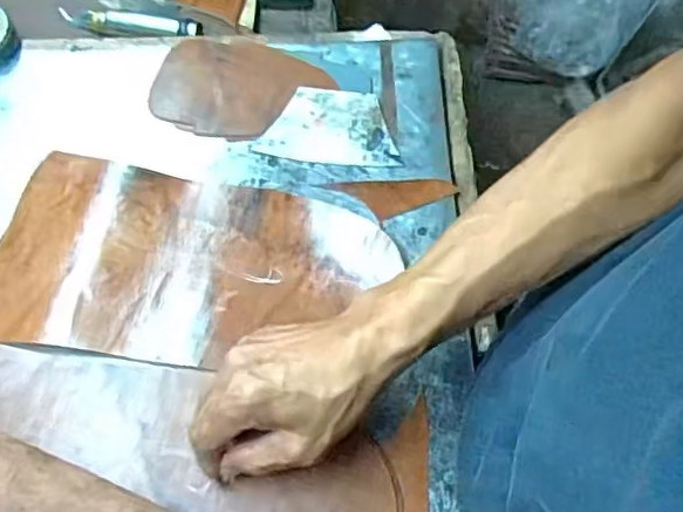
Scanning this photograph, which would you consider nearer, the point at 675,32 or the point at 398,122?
the point at 398,122

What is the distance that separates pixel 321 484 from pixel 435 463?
7.5 centimetres

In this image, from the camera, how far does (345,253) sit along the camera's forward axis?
0.500 m

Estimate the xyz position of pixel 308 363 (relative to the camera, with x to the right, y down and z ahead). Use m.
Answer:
(-0.018, 0.060, 0.370)

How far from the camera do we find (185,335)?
47.4 cm

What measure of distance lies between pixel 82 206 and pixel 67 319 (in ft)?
0.311

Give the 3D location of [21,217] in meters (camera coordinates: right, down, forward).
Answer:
(-0.247, -0.030, 0.516)

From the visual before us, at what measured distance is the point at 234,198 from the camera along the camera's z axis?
0.529 meters

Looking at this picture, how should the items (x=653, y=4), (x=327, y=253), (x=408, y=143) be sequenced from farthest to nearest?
(x=653, y=4), (x=408, y=143), (x=327, y=253)

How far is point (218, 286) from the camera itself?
49.3cm

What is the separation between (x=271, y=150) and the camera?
0.557m

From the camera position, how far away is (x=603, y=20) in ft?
5.281

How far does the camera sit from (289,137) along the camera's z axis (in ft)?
1.837

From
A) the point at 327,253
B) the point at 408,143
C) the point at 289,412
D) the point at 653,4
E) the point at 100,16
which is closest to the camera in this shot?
the point at 289,412

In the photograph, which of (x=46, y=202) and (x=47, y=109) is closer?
(x=46, y=202)

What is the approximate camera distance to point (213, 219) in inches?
20.52

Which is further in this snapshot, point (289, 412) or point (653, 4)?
point (653, 4)

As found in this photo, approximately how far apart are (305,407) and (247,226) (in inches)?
7.59

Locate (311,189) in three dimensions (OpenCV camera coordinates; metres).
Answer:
(-0.025, -0.054, 0.540)

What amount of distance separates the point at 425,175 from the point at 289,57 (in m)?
0.169

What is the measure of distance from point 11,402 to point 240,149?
0.844ft

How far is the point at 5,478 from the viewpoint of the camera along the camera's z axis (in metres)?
0.351

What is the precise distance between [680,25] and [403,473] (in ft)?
5.304
